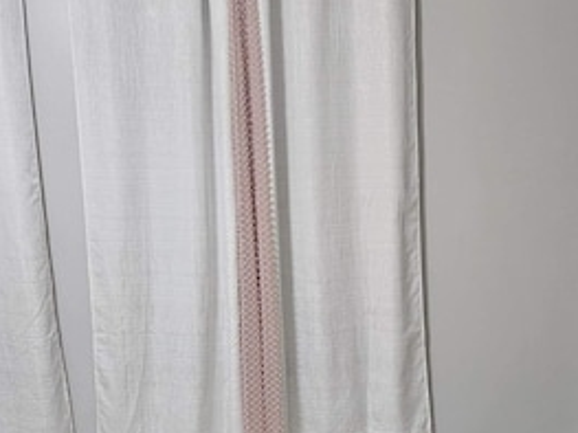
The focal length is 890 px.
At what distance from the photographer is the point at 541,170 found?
3.45 m

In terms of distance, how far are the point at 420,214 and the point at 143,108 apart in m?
1.09

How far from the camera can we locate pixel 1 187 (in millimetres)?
3307

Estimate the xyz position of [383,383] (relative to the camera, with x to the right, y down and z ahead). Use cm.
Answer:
(37, 65, 341)

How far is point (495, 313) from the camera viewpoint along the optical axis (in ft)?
11.4

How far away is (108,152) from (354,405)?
131 cm

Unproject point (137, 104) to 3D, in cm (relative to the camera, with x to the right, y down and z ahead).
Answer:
(-52, -39, 330)

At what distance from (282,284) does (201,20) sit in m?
0.98

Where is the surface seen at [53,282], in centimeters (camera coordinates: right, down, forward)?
(-85, 25, 338)

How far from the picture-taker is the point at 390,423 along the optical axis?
3.42 metres

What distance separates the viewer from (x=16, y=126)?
10.8ft

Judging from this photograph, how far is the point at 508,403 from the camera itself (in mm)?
3512

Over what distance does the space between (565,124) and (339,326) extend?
119 cm

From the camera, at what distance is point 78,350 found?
3415mm

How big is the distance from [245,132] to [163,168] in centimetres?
32

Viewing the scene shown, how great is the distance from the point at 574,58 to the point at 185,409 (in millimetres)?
2017

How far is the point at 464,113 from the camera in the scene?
342 cm

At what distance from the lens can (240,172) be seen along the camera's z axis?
10.8ft
